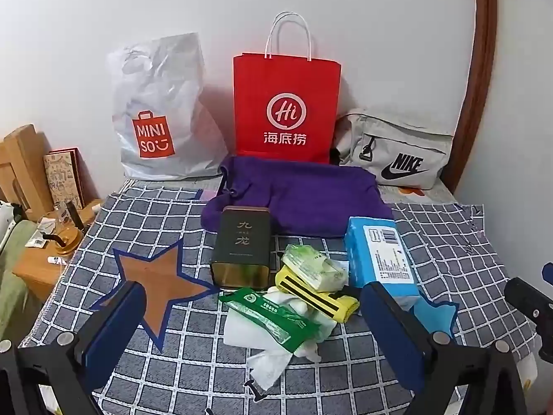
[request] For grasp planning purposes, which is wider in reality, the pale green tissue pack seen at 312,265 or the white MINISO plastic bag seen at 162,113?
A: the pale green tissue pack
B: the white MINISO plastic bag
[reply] B: the white MINISO plastic bag
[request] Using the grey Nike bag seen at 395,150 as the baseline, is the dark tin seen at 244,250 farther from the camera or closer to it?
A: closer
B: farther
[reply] A: closer
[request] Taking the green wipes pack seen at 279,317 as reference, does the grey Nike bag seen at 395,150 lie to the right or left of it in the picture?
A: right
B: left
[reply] A: right
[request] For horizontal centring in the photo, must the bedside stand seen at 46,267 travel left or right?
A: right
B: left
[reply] A: right
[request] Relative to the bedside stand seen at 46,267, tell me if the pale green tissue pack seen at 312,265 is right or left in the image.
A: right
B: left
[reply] A: right
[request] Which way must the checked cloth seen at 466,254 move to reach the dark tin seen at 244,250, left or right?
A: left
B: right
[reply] A: left
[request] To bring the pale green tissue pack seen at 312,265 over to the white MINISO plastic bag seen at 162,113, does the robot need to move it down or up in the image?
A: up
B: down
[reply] A: up
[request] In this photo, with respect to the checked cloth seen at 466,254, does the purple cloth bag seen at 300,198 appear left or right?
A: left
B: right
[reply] A: left
